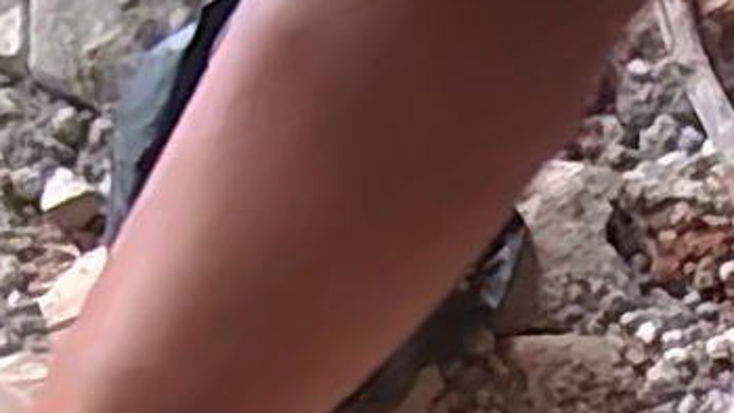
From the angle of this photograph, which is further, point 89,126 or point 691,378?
point 89,126

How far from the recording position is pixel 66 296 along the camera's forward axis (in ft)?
1.985

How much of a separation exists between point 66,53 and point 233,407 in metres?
0.443

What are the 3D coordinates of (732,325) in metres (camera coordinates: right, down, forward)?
(0.168, 0.055, 0.593)

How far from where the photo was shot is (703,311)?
59.6 centimetres

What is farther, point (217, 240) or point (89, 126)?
point (89, 126)

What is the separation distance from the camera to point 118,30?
0.679m

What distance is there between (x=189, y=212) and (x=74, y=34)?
437 millimetres

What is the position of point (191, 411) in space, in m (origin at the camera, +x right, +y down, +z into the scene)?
(-0.035, 0.041, 0.267)

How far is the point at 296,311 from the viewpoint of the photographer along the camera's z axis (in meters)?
0.273

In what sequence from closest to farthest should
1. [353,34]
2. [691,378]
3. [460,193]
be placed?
[353,34], [460,193], [691,378]

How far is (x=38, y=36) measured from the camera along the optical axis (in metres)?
0.688

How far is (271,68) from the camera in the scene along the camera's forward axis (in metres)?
0.266

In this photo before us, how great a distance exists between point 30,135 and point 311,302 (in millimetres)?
425

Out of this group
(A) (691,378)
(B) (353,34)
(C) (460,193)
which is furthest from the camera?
(A) (691,378)

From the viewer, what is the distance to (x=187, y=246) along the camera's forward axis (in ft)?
0.870

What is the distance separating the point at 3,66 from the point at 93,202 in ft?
0.336

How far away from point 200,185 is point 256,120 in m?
0.017

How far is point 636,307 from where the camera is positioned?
0.589m

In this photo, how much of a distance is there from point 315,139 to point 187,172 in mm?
27

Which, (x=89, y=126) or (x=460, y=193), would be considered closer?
(x=460, y=193)

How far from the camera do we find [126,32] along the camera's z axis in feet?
2.231

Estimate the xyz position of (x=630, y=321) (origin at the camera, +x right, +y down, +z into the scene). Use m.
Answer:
(0.118, 0.052, 0.581)
